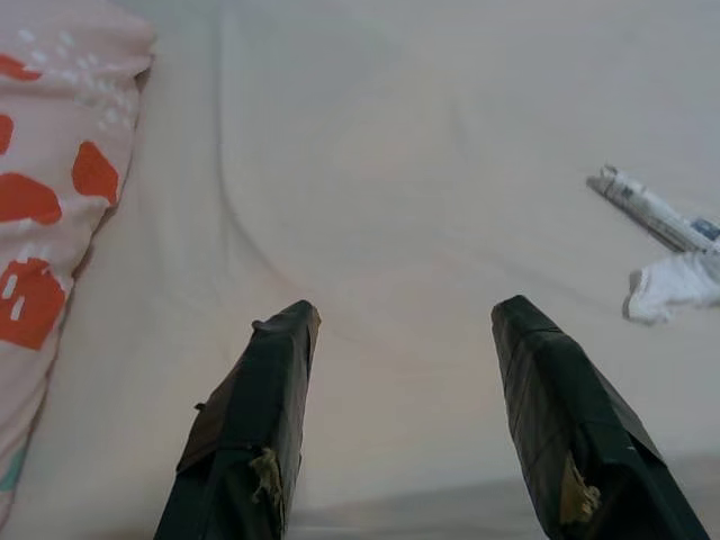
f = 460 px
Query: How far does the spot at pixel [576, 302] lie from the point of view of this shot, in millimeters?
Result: 374mm.
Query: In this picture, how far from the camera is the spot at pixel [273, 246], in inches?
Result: 16.2in.
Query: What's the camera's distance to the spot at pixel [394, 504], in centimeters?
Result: 30.3cm.
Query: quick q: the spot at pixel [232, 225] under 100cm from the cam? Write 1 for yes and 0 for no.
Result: 1
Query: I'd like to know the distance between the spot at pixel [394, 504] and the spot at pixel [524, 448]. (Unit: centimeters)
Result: 25.2cm.
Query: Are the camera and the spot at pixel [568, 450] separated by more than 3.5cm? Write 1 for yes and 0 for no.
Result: 1
